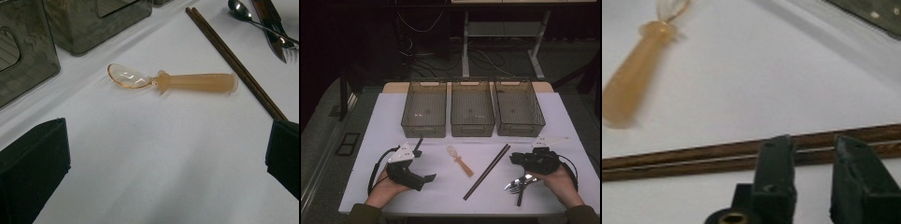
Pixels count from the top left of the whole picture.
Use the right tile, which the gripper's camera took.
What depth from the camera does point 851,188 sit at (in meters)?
0.08

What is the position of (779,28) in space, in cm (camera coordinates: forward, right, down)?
(23.1, 1.8, -5.3)

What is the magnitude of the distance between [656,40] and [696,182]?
11.0cm

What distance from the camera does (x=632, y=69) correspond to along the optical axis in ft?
0.73

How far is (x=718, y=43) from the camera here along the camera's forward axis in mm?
236

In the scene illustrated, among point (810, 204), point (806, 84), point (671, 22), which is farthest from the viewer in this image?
point (671, 22)

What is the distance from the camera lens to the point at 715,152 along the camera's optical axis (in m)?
0.18

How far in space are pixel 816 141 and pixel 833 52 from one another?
0.06 meters

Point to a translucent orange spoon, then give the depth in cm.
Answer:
(635,77), 22.0 cm

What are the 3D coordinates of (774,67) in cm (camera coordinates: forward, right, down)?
(21.1, 1.4, -2.6)

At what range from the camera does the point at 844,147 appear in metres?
0.09

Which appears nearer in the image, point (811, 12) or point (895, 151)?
point (895, 151)

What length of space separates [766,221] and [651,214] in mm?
112

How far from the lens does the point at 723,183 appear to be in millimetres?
171

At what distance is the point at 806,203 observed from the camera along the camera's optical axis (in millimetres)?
155

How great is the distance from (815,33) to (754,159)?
0.09m

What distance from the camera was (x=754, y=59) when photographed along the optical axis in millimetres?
219

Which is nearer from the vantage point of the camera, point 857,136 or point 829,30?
point 857,136
